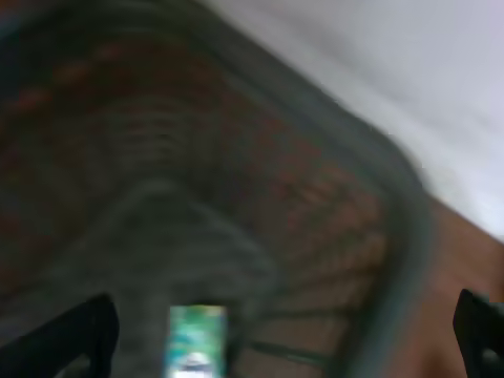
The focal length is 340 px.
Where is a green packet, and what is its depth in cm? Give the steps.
Pixel: (195, 342)
Opposite edges: (169, 340), (224, 343)
Size in pixels = √((224 - 169)² + (343 - 340)²) = 55 px
Real size ≈ 5.7 cm
Distance = focal length × real size / size in pixels = 340 × 5.7 / 55 = 35.2 cm
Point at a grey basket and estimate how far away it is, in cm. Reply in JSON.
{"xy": [155, 155], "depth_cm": 38.9}
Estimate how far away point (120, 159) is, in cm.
35.6
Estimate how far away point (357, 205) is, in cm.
27.4
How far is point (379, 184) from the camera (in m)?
0.250
